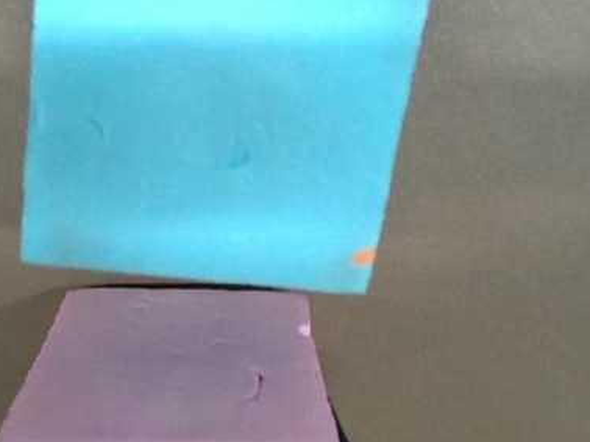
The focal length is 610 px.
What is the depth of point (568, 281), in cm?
16.9
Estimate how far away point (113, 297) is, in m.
0.152
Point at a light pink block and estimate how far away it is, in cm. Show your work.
Location: (161, 424)
Opposite edges: (0, 428), (337, 428)
Size in the image = 337 - 0 = 337 px
True size ≈ 6.3 cm
Depth = focal length × true size / size in the image = 610 × 6.3 / 337 = 11.4 cm
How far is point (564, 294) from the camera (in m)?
0.170
